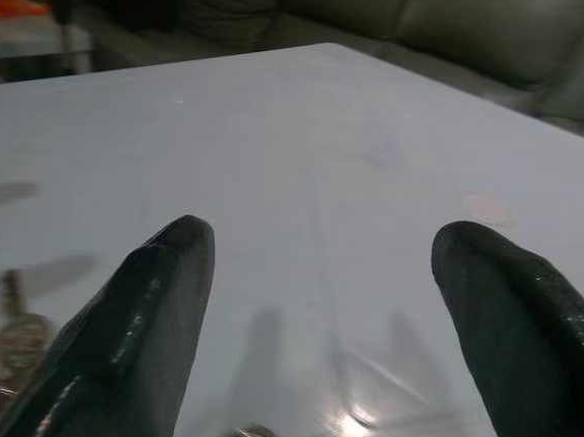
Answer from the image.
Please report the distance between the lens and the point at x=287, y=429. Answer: 0.174 m from the camera.
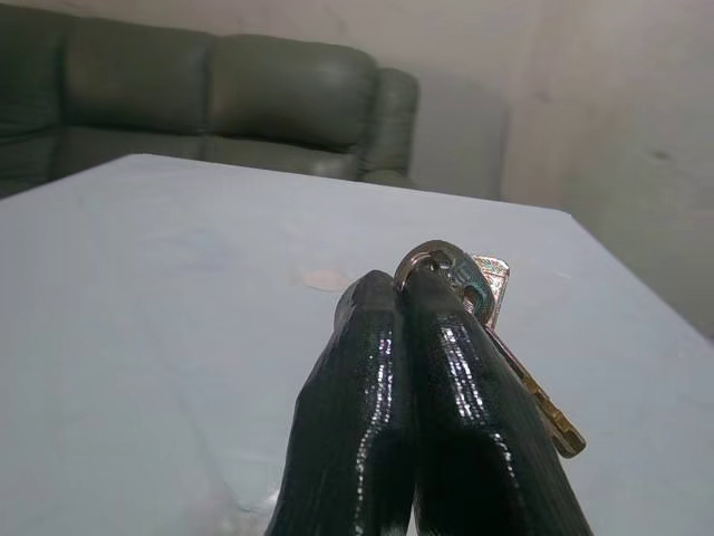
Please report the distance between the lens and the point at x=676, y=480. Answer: 0.256 m from the camera.
